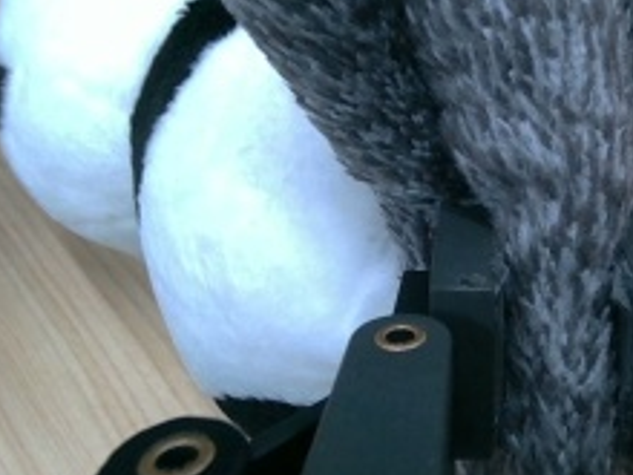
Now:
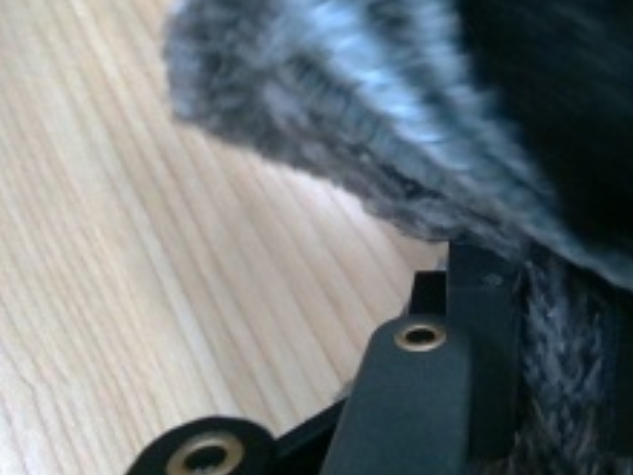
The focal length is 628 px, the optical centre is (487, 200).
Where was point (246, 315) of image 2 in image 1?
[62, 291]
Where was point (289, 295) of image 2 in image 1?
[83, 275]
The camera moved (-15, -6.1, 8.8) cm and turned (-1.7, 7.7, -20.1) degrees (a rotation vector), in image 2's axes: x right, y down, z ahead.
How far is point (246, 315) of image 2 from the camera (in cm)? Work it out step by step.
In image 1: (62, 291)
Lens distortion: small
Without the rotation = (62, 291) rotated by (1.7, -7.7, 20.1) degrees = (-76, 98)
Disparity in x = -76 − 246 = -322 px
Pixels from centre = -76 − 487 = -563 px
Depth = (focal length × move right − pixels from centre × move ahead) / disparity = (628 × (-15) − (-563) × 8.8) / (-322) = (-9420 − (-4954.4)) / (-322) = -4465.6 / (-322) = 13.9 cm
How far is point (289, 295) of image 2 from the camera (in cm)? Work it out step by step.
In image 1: (83, 275)
Lens distortion: small
Without the rotation = (83, 275) rotated by (1.7, -7.7, 20.1) degrees = (-45, 89)
Disparity in x = -45 − 289 = -334 px
Pixels from centre = -45 − 487 = -532 px
Depth = (focal length × move right − pixels from centre × move ahead) / disparity = (628 × (-15) − (-532) × 8.8) / (-334) = (-9420 − (-4681.6)) / (-334) = -4738.4 / (-334) = 14.2 cm
